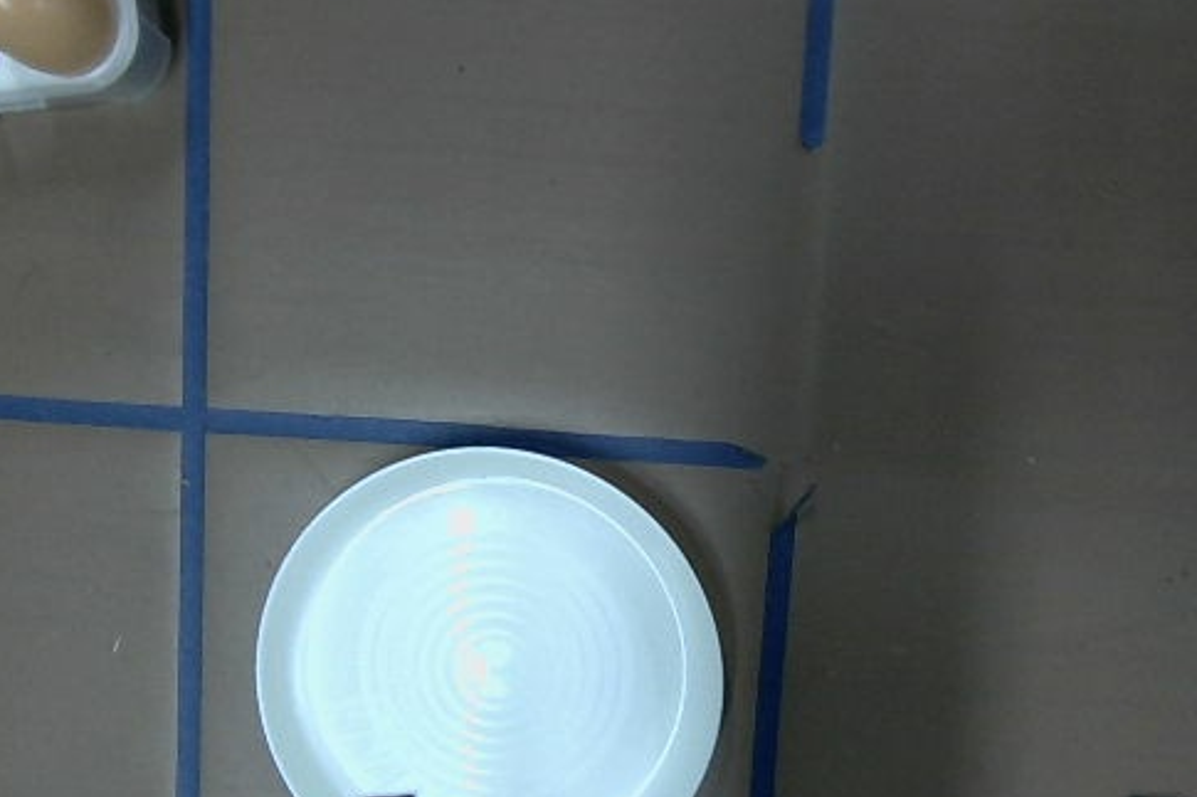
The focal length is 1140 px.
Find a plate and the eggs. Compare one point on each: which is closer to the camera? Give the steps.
Plate: at (492, 677), depth ≈ 46.2 cm
Eggs: at (38, 6), depth ≈ 38.9 cm
Compare the depths: 38.9 < 46.2
Closer to the camera: eggs
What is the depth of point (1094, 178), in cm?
43.4
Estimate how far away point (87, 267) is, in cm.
45.4
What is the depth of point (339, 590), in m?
0.459
